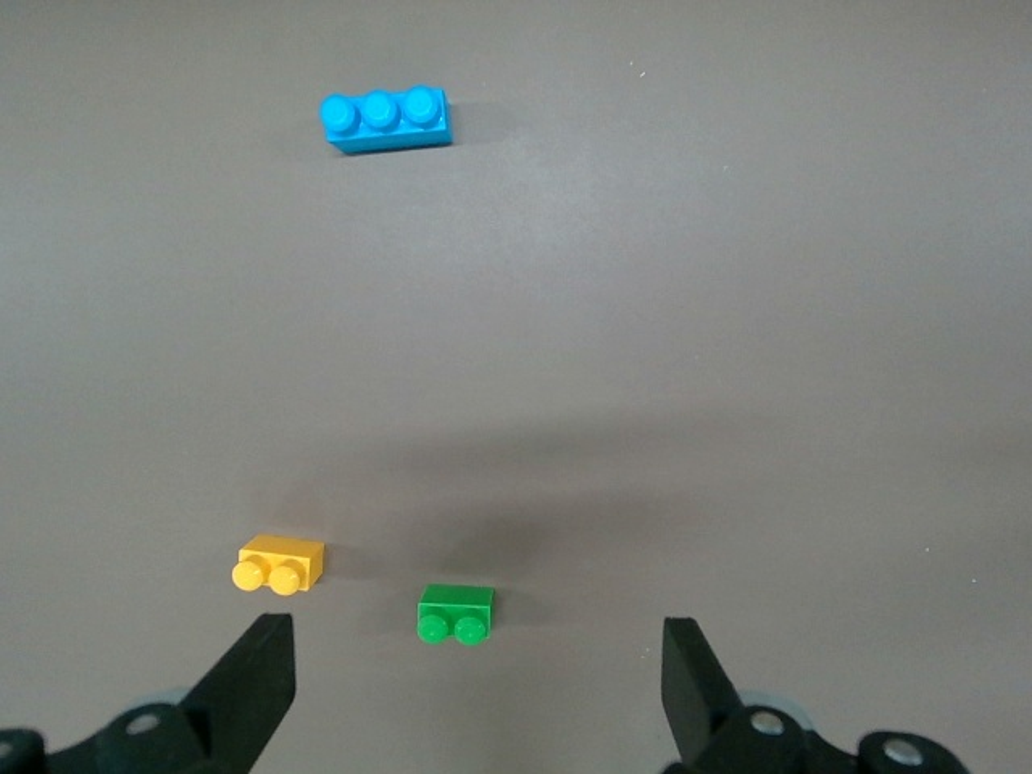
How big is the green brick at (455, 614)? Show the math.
Real size ≈ 6.5 cm
Opposite edges: (416, 613), (492, 616)
Apparent size = √((492 - 416)² + (616 - 613)²) = 76 px
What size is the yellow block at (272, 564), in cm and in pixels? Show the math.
Real size ≈ 7.3 cm
Opposite edges: (237, 560), (323, 571)
Apparent size = √((323 - 237)² + (571 - 560)²) = 87 px
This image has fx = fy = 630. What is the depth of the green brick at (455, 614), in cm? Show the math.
Depth = focal length × real size / apparent size = 630 × 6.5 / 76 = 53.9 cm
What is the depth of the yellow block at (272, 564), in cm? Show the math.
Depth = focal length × real size / apparent size = 630 × 7.3 / 87 = 52.9 cm
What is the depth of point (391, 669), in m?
0.59
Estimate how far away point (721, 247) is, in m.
0.53
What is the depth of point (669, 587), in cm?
57.3
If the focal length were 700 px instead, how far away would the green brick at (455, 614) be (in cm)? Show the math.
Depth = focal length × real size / apparent size = 700 × 6.5 / 76 = 59.9 cm
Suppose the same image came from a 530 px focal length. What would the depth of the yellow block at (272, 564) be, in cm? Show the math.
Depth = focal length × real size / apparent size = 530 × 7.3 / 87 = 44.5 cm
